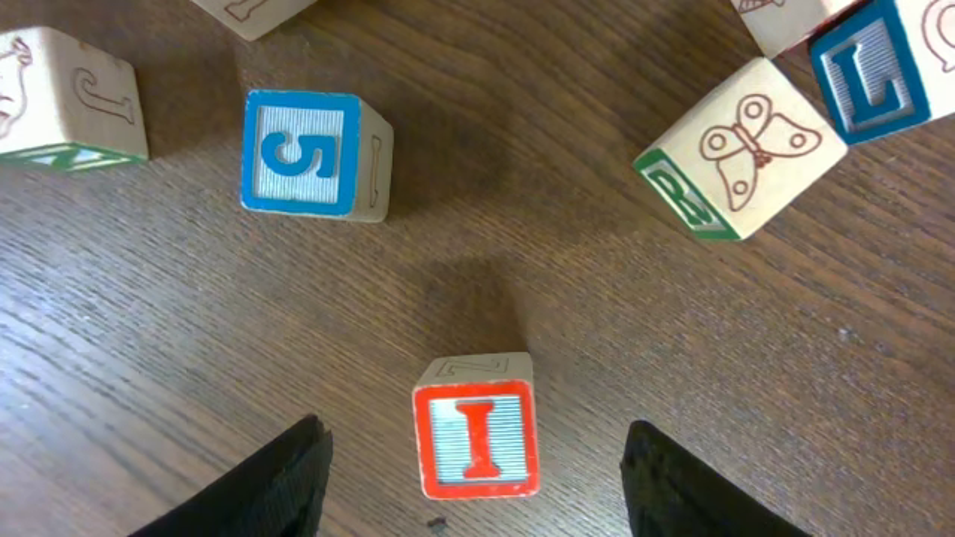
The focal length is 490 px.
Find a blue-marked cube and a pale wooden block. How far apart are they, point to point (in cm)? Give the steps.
Blue-marked cube: pixel (320, 139), depth: about 11.8 cm
Pale wooden block: pixel (751, 148), depth: about 10.9 cm
Gap across the image: about 10.1 cm
Depth gap = 11.8 - 10.9 = 0.9 cm
Distance = sqrt(gap across the image^2 + depth gap^2) = sqrt(10.1^2 + 0.9^2) = 10.1 cm
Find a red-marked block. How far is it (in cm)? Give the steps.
Location: (475, 424)
Edge pixels: (417, 431), (534, 423)
Apparent size = sqrt((534 - 417)^2 + (431 - 423)^2) = 117 px
Physical size: about 2.9 cm
Depth = focal length * physical size / apparent size = 490 * 2.9 / 117 = 12.1 cm
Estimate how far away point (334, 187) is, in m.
0.120
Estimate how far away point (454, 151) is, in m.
0.146
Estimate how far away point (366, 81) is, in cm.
14.7
